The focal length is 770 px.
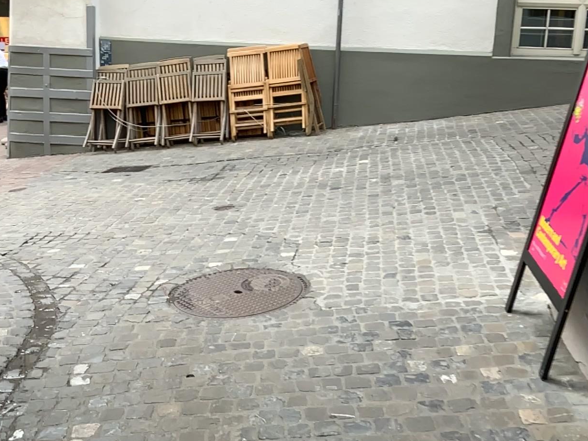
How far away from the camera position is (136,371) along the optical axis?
3.24m

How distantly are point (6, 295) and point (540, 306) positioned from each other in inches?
109

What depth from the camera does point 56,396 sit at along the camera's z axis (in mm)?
3049

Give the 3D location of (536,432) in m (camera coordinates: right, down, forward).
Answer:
(0.82, 0.72, 2.61)

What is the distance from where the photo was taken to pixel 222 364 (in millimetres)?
3261

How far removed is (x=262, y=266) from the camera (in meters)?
4.50

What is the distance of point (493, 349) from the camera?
3232mm

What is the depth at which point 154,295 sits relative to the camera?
415 cm

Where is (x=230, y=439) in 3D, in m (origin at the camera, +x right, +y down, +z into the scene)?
(-0.22, 0.76, 2.67)

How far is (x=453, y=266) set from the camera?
422cm

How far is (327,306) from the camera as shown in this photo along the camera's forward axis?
382 cm

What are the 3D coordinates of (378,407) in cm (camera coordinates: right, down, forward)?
(31, 69, 283)

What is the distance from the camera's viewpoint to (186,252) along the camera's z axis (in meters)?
4.88
